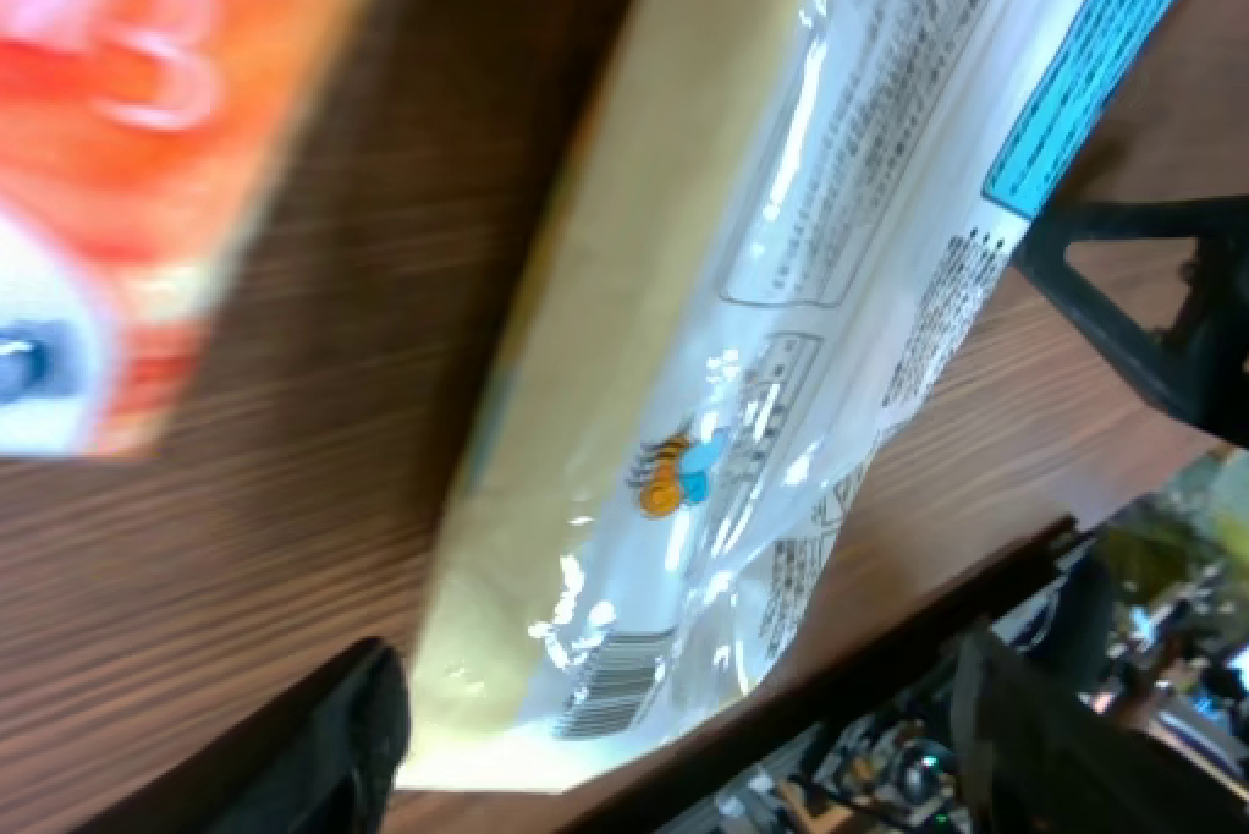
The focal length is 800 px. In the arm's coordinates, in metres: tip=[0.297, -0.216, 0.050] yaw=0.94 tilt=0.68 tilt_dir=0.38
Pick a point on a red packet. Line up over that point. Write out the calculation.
Red packet: pixel (111, 74)
Spot straight below the gripper: (563, 520)
Error right in the image ≈ -0.026 m
Error up in the image ≈ 0.066 m
Image right, in the arm's axes = (cos(yaw), sin(yaw)) = (cos(0.94), sin(0.94)) = (0.590, 0.808)
Image up, in the arm's axes = (-sin(yaw), cos(yaw)) = (-0.808, 0.590)
Move = error right × image right + error up × image up = -0.026 × (0.590, 0.808) + 0.066 × (-0.808, 0.590) = (-0.069, 0.018) m
New position = tip + move = (0.297, -0.216) + (-0.069, 0.018) = (0.228, -0.198) m
Length of the move = √((-0.069)² + 0.018²) = 0.071 m
Lined up to begin with (within 0.02 m)? 0.071 ≥ 0.02, so no
